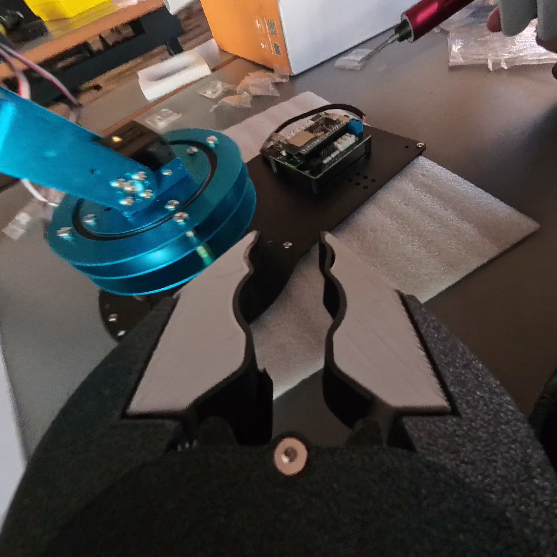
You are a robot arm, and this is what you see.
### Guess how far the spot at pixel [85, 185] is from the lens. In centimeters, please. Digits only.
13.7

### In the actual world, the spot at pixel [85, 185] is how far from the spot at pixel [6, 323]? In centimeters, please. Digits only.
20.9

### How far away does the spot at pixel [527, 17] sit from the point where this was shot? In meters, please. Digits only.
0.212

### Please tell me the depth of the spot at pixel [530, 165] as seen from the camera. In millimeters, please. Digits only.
217

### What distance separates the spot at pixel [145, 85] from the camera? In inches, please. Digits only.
19.6

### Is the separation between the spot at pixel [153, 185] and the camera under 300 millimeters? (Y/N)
Y

